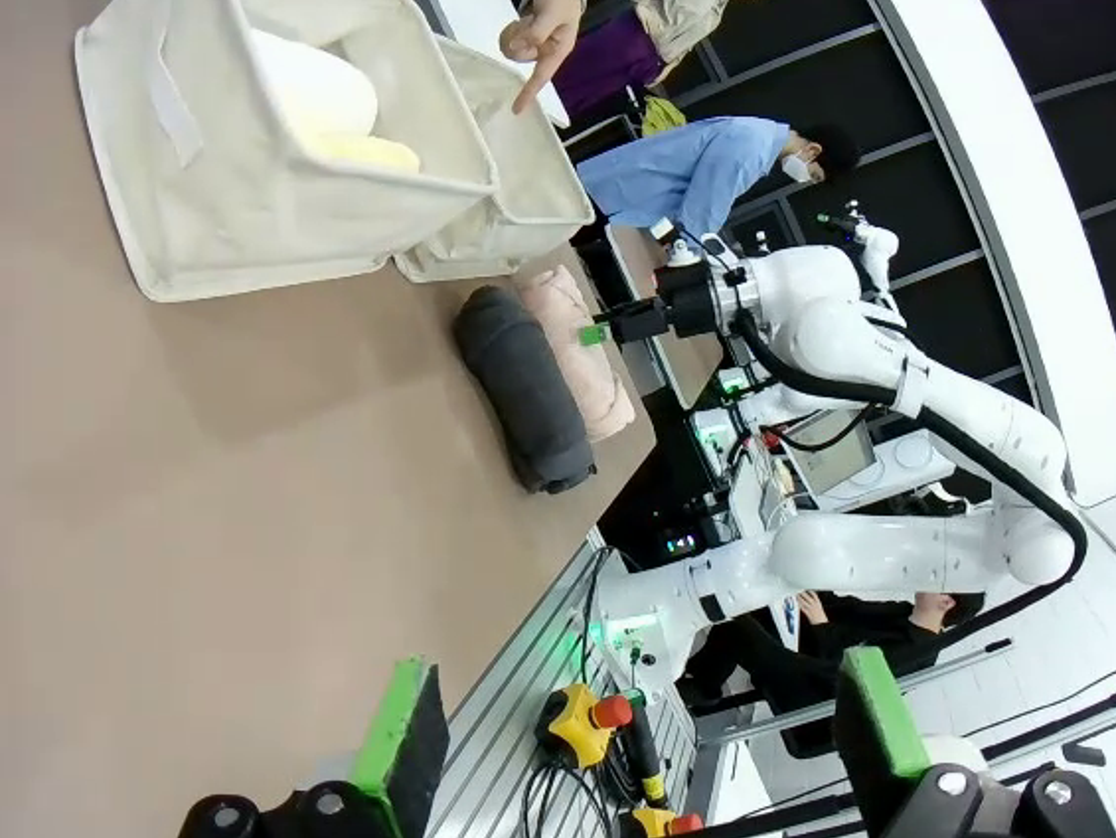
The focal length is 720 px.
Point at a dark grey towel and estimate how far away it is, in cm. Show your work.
Position in the image: (502, 344)
Opposite edges: (478, 291), (569, 487)
Apparent size = sqrt((569 - 478)^2 + (487 - 291)^2) = 216 px
Actual size: about 20.9 cm
Distance = focal length * actual size / apparent size = 720 * 20.9 / 216 = 69.7 cm
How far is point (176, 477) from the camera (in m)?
0.329
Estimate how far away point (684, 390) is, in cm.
213.5
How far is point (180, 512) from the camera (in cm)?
32.4
